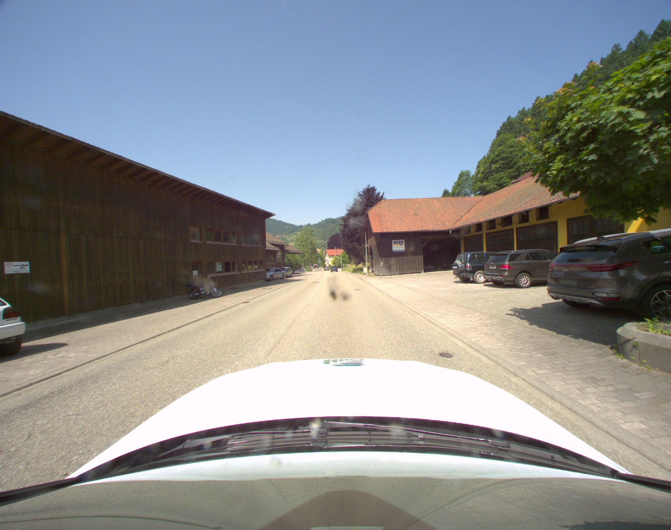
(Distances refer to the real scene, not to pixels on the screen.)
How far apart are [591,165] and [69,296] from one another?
16.0m

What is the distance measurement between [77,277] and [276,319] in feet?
32.1

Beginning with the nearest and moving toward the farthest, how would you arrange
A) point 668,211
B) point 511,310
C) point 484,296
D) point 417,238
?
point 511,310
point 484,296
point 668,211
point 417,238

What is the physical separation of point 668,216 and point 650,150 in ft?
46.1

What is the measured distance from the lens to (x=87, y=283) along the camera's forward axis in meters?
10.8

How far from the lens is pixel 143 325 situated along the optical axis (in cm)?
729

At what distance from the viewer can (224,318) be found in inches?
319

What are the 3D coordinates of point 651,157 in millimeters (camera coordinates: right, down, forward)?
(3188, -1068, 2575)

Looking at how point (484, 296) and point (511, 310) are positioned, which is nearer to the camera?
point (511, 310)

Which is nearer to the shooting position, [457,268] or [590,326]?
[590,326]

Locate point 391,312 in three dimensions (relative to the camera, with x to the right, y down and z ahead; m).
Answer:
(1.62, 1.53, 7.95)

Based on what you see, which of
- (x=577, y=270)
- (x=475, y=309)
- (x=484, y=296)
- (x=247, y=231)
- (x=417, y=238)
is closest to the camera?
(x=577, y=270)

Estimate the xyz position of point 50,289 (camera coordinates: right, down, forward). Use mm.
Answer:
(-11121, 980, 9624)

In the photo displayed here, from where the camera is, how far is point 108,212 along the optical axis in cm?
1168

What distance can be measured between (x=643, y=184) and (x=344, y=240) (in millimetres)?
39117

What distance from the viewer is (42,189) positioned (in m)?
9.49

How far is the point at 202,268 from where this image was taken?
57.8 feet

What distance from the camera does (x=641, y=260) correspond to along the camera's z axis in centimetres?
456

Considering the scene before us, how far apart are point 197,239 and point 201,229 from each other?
0.77 metres

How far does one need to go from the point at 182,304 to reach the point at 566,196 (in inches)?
635

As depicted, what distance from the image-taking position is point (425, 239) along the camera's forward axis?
29369 millimetres

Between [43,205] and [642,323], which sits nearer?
[642,323]

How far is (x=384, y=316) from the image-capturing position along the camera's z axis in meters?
7.36
